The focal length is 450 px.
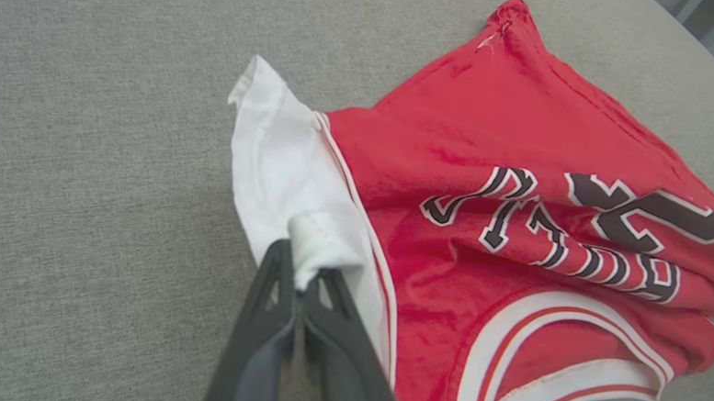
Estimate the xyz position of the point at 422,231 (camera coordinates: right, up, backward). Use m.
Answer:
(0.033, -0.016, -0.240)

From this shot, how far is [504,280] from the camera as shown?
10.04 inches

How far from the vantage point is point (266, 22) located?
30.6 cm

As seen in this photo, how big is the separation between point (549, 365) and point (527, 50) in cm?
23.8

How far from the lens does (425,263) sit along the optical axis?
239mm

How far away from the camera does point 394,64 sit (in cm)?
32.9

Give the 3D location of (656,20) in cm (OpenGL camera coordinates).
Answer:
(34.8, 21.1, -58.7)

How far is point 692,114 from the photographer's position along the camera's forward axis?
464mm

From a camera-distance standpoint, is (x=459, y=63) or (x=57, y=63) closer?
(x=57, y=63)

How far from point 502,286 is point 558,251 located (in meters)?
0.033

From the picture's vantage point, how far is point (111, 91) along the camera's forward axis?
22.9 centimetres

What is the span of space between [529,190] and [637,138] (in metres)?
0.169

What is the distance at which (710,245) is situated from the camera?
10.83 inches

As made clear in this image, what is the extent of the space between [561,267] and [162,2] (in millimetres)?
288

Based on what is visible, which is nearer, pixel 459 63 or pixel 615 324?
pixel 615 324

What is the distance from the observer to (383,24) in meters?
0.352

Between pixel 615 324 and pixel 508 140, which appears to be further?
pixel 508 140
